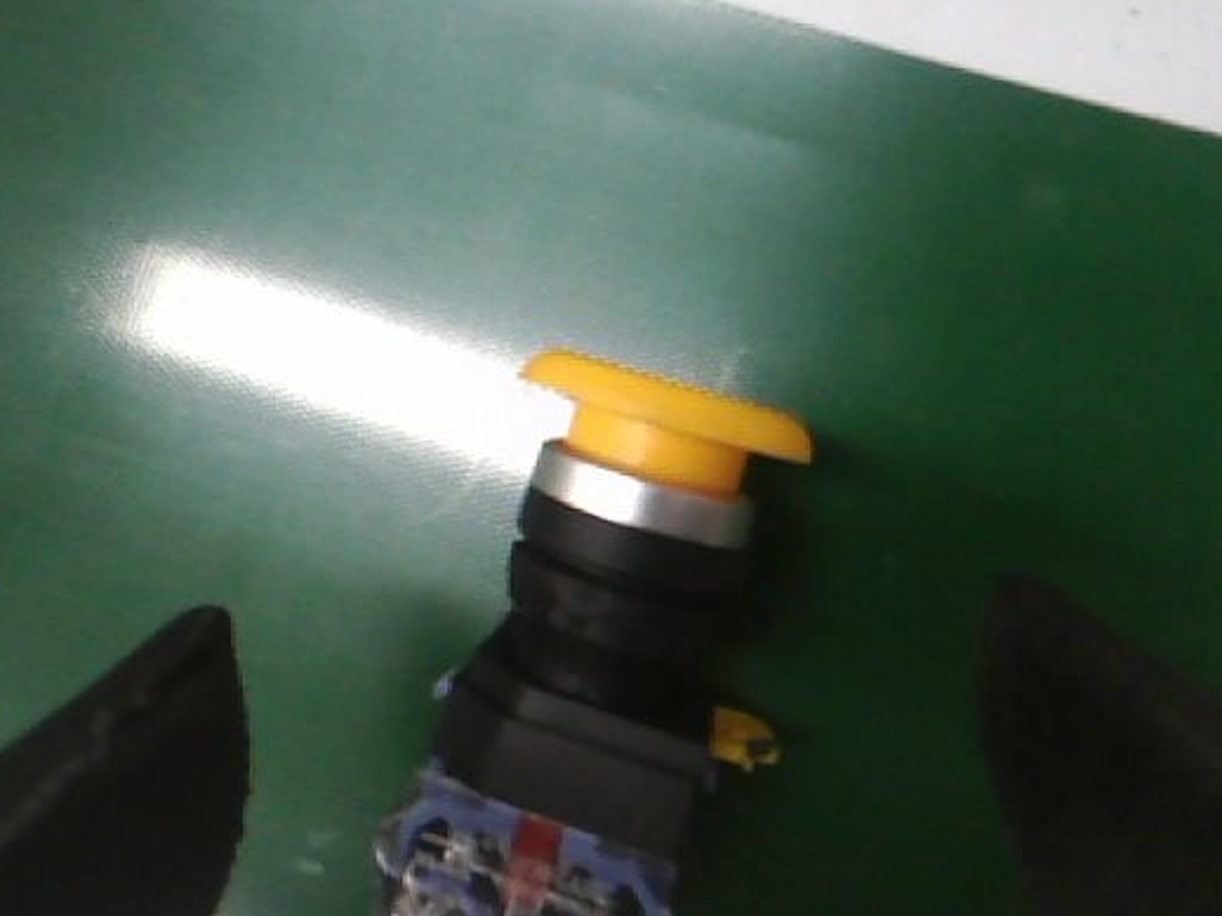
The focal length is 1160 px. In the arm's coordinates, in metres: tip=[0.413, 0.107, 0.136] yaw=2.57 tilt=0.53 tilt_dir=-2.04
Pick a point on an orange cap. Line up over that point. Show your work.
Orange cap: at (667, 417)
Going straight down, the gripper lands at: (639, 662)
Gap right in the image ≈ 0.005 m
Gap up in the image ≈ 0.029 m
Image right, in the arm's axes = (cos(yaw), sin(yaw)) = (cos(2.57), sin(2.57)) = (-0.841, 0.541)
Image up, in the arm's axes = (-sin(yaw), cos(yaw)) = (-0.541, -0.841)
Move = gap right × image right + gap up × image up = 0.005 × (-0.841, 0.541) + 0.029 × (-0.541, -0.841) = (-0.020, -0.022) m
New position = tip + move = (0.413, 0.107) + (-0.020, -0.022) = (0.393, 0.085) m
Distance to move = √((-0.020)² + (-0.022)²) = 0.030 m
Lined up to begin with (within 0.02 m)? 0.030 ≥ 0.02, so no
